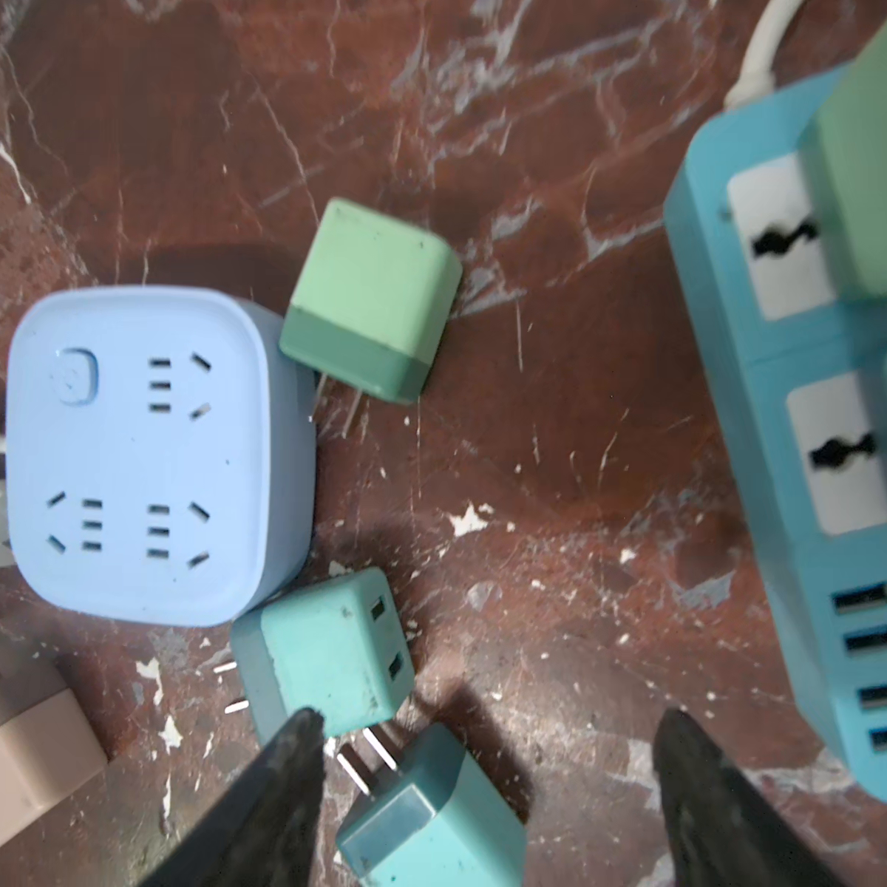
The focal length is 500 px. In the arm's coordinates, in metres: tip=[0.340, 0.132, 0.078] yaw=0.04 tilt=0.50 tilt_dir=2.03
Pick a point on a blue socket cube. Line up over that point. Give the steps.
Blue socket cube: at (138, 453)
Spot straight below the gripper: (525, 607)
Offset right in the picture ≈ -0.116 m
Offset up in the picture ≈ 0.048 m
Picture right, in the arm's axes = (cos(yaw), sin(yaw)) = (cos(0.04), sin(0.04)) = (0.999, 0.040)
Picture up, in the arm's axes = (-sin(yaw), cos(yaw)) = (-0.040, 0.999)
Move = offset right × picture right + offset up × picture up = -0.116 × (0.999, 0.040) + 0.048 × (-0.040, 0.999) = (-0.118, 0.043) m
Goal = tip + move = (0.340, 0.132) + (-0.118, 0.043) = (0.222, 0.175) m
Length of the move = √((-0.118)² + 0.043²) = 0.126 m
Lined up before moving (within 0.02 m)? 0.126 ≥ 0.02, so no
